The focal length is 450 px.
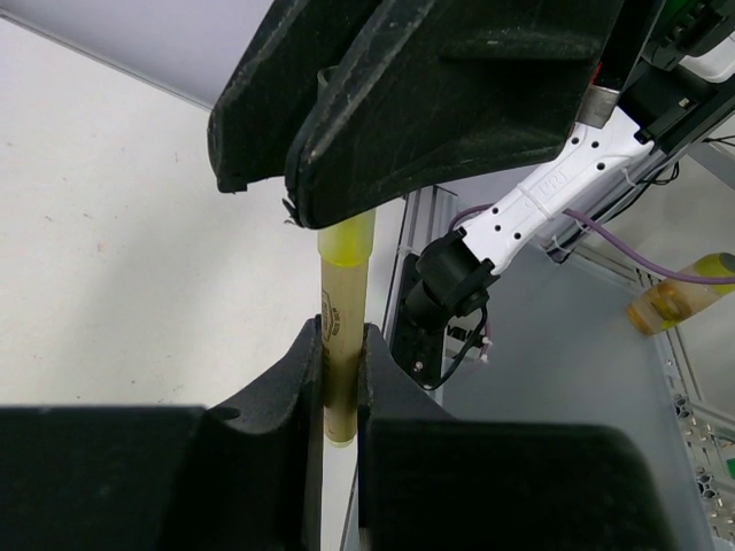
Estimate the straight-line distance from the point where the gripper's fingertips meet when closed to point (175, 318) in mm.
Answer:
385

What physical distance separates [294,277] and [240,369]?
0.143 m

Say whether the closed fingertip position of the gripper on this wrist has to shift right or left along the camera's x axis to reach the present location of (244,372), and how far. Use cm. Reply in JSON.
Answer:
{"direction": "left", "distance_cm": 12.3}

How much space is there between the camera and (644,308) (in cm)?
79.3

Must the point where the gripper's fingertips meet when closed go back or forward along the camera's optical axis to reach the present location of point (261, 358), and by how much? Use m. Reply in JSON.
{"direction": "forward", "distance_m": 0.341}

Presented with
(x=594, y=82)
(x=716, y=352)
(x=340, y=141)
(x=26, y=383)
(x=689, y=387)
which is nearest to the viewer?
(x=340, y=141)

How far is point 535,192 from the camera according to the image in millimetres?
453

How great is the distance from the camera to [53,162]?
0.530m

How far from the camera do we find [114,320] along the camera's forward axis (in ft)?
1.482

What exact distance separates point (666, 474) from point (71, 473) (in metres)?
0.044

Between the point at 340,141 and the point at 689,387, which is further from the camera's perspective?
the point at 689,387

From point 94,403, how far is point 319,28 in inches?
17.18

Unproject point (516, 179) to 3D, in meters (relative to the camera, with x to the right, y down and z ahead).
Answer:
(0.255, -0.168, 0.761)

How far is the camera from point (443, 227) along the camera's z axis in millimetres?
741

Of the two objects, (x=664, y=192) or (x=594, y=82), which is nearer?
(x=594, y=82)

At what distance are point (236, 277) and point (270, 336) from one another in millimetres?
87

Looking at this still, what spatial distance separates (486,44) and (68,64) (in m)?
0.757

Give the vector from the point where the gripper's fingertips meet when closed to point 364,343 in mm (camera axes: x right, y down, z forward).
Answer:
(6, 0, -24)

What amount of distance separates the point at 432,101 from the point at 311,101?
0.068 ft

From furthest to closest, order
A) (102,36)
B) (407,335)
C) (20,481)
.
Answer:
(102,36), (407,335), (20,481)

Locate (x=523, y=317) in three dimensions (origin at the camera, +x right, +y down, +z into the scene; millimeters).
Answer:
(244, 60, 697)

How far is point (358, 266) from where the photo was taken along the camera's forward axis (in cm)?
10.5

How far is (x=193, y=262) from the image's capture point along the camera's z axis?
1.728 ft

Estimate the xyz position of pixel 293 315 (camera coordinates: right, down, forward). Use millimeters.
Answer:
(-86, 44, 538)

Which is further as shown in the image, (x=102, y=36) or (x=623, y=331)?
(x=623, y=331)

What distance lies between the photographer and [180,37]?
0.672 meters

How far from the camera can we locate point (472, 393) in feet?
1.890
